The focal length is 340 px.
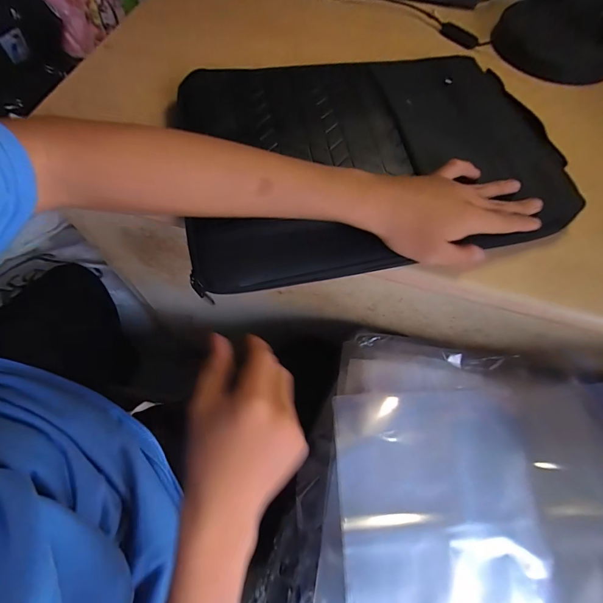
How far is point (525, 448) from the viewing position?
1.250ft

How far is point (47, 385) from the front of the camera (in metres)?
0.389

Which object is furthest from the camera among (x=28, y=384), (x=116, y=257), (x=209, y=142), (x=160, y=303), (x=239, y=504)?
(x=160, y=303)

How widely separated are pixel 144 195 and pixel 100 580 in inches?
10.75

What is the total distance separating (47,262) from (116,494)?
0.570m

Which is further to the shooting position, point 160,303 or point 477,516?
point 160,303

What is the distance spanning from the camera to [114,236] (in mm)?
445

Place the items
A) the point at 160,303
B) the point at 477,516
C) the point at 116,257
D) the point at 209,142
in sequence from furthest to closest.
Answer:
the point at 160,303 > the point at 116,257 > the point at 477,516 > the point at 209,142

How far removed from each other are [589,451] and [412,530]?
0.698 feet

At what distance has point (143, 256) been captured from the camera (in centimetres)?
47.6

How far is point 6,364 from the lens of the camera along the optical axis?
15.72 inches

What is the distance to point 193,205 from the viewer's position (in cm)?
26.0

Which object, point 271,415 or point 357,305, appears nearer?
point 271,415

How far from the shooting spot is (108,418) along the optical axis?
37.8cm

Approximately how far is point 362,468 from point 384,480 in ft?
0.084

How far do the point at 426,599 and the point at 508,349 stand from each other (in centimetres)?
28.5

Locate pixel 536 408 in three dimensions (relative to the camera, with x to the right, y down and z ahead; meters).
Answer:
(0.280, 0.127, 0.405)

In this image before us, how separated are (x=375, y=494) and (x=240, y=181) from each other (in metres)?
0.332

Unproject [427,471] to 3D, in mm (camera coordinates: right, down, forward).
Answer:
(136, 183, 365)

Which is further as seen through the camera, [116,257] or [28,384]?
[116,257]

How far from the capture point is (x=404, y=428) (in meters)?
0.392

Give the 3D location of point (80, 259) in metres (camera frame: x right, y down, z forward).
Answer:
(-0.450, -0.086, 0.691)

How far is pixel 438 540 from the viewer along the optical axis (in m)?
0.334
